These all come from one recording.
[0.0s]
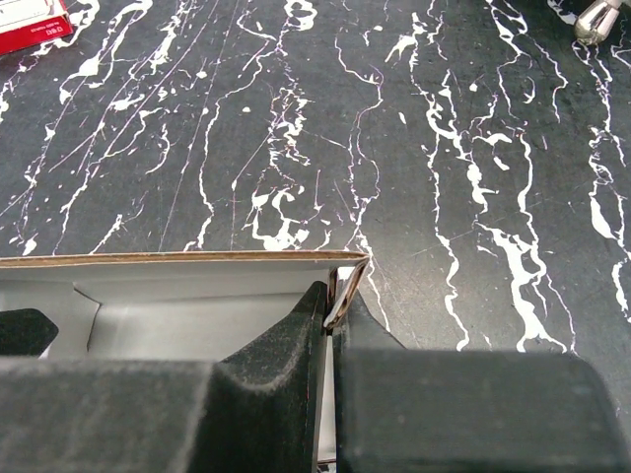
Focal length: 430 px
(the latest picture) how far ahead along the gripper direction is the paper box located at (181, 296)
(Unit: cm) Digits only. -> 2.8
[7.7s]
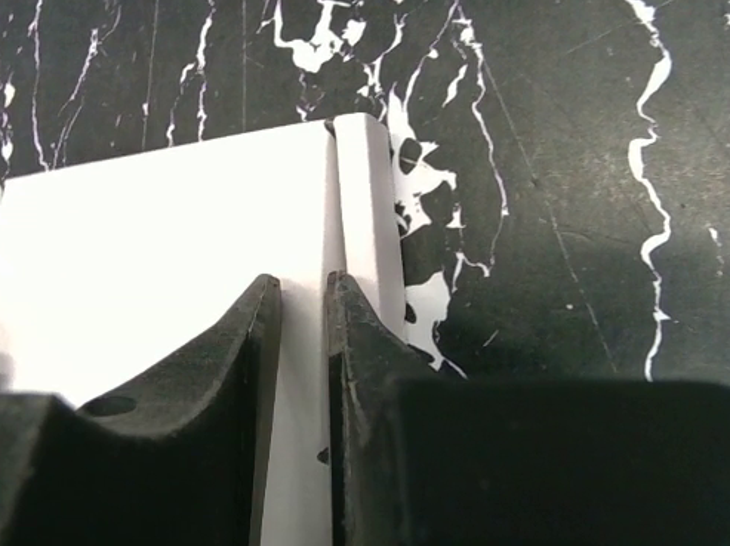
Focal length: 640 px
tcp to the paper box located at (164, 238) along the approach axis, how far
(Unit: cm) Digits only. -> 2.2
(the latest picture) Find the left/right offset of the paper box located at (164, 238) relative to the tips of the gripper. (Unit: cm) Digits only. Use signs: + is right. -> -3.7
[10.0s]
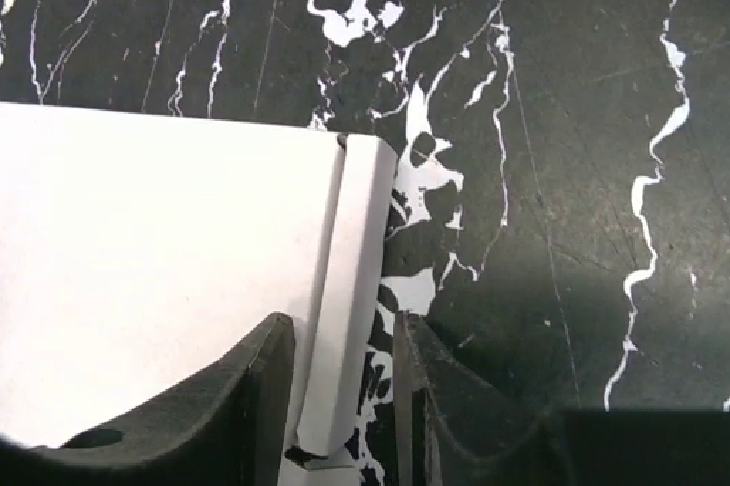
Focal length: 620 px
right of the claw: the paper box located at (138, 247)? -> No
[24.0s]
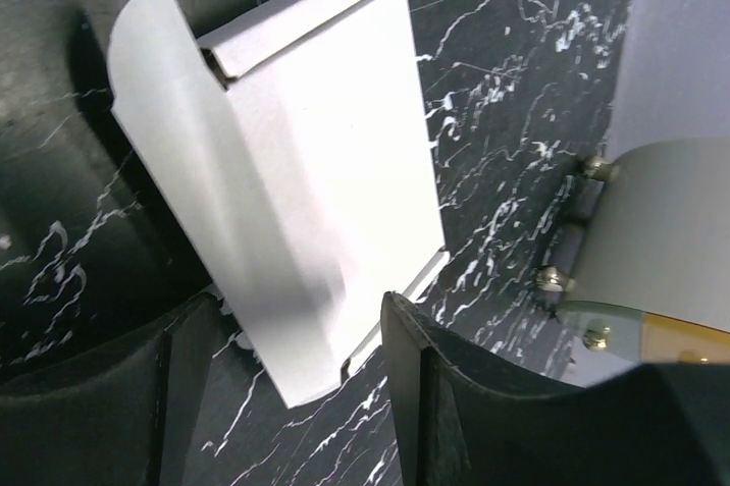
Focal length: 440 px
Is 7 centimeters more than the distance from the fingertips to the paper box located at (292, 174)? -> Yes
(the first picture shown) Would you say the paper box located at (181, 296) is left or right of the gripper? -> left
